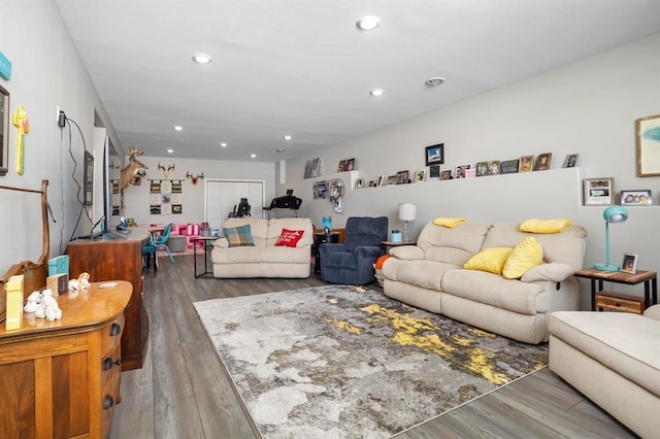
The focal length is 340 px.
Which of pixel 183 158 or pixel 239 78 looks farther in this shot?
pixel 183 158

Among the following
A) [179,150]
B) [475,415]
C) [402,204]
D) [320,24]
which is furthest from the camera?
[179,150]

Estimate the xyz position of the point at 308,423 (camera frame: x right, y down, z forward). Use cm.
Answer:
(-11, 102, 171)

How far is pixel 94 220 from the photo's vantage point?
12.3ft

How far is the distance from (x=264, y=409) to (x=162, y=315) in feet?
6.95

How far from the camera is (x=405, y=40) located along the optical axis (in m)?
2.86

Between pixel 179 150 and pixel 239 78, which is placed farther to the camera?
pixel 179 150

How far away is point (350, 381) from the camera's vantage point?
2113mm

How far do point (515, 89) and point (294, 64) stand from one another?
253 cm

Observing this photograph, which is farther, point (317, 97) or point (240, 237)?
point (240, 237)

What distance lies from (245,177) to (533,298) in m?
8.44

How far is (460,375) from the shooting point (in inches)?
86.0

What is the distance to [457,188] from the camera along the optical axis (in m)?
4.48

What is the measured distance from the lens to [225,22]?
2570 mm

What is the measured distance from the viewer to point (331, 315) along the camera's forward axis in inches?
134

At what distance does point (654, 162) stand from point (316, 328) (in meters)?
3.19

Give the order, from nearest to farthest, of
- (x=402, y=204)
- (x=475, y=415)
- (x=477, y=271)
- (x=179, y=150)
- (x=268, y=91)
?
(x=475, y=415), (x=477, y=271), (x=268, y=91), (x=402, y=204), (x=179, y=150)

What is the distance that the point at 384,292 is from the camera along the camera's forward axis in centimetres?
418

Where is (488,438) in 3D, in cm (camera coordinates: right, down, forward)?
(75, 103, 161)

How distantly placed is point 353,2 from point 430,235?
2833 millimetres

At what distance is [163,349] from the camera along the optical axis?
8.64 feet

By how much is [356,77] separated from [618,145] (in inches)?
100

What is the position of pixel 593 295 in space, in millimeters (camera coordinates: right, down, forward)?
(2110, 607, 2730)
